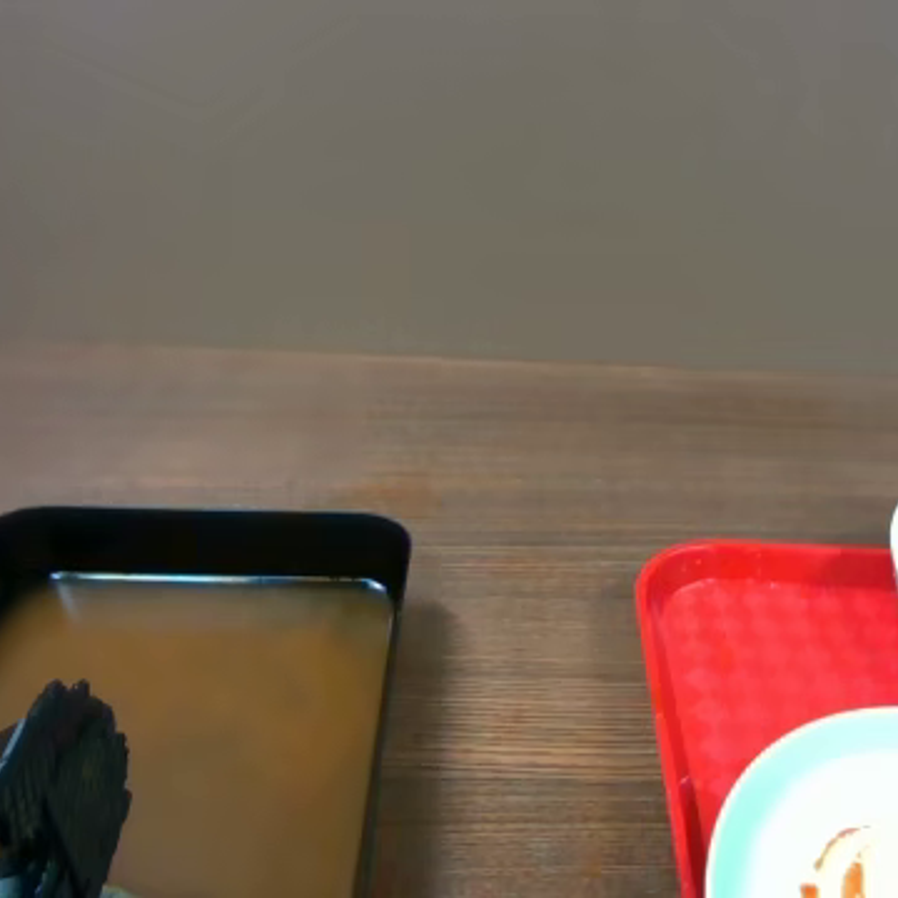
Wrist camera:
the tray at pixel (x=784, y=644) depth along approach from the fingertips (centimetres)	21.2
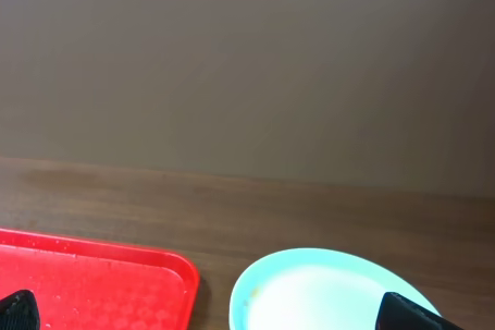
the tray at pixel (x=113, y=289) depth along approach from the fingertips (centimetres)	20.9
